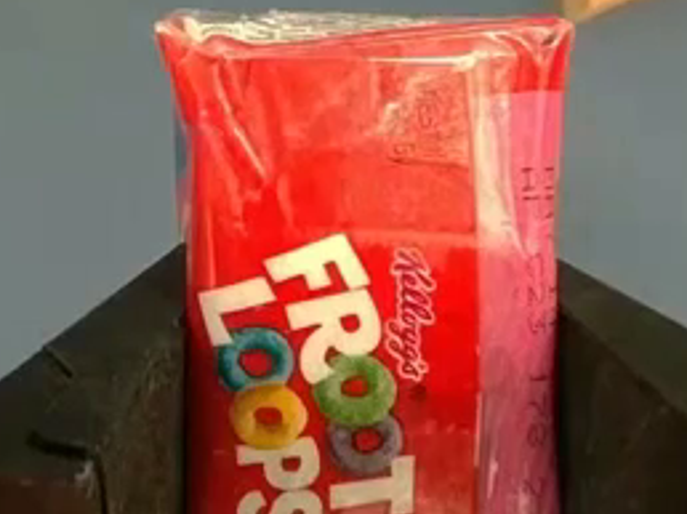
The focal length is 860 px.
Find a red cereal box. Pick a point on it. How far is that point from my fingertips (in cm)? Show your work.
Where the fingertips would meet: at (377, 283), depth ~ 10.9 cm
Red cereal box: at (371, 121), depth ~ 8.4 cm
Forward = object depth - fingertip depth = 8.4 - 10.9 = -2.5 cm
Right of the fingertips ~ -0.3 cm
Down from the fingertips ~ -2.0 cm
Distance = sqrt(forward**2 + right**2 + down**2) = sqrt((-2.5)**2 + (-0.3)**2 + (-2.0)**2) = 3.2 cm
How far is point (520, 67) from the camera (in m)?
0.084
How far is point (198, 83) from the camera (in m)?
0.086
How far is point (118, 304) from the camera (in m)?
0.085
